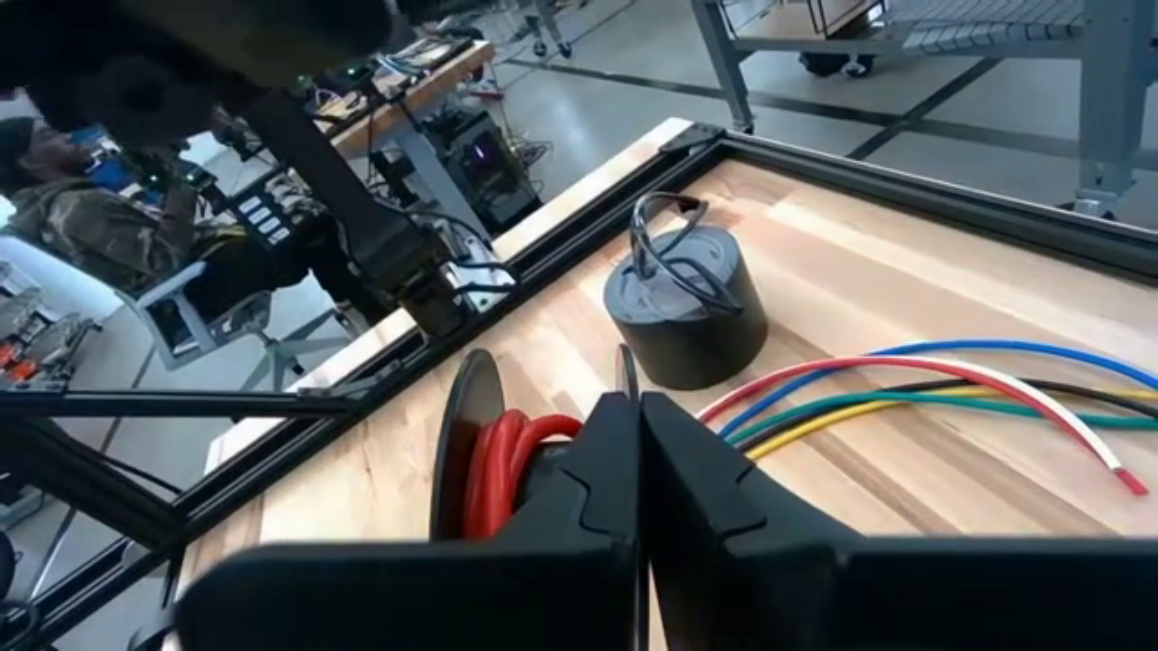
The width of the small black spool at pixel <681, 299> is 99 mm.
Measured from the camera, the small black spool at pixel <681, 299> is 395 mm away.
